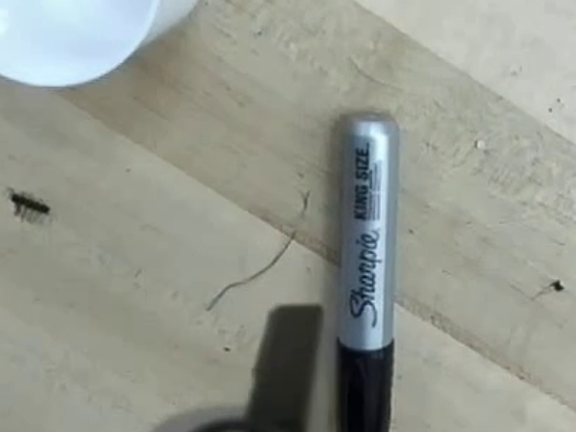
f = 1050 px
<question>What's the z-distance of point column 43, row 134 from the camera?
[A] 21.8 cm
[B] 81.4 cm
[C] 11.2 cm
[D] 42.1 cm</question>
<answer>[D] 42.1 cm</answer>
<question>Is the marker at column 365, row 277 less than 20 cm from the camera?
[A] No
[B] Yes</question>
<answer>[A] No</answer>
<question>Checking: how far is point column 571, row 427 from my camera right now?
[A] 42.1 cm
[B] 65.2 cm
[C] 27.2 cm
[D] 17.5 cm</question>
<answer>[A] 42.1 cm</answer>
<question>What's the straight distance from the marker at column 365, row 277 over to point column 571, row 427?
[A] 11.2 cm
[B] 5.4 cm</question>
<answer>[A] 11.2 cm</answer>
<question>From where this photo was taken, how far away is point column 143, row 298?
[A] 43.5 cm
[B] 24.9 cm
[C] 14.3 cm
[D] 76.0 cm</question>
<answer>[A] 43.5 cm</answer>
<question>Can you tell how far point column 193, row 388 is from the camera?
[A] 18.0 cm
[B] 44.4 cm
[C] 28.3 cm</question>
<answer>[B] 44.4 cm</answer>
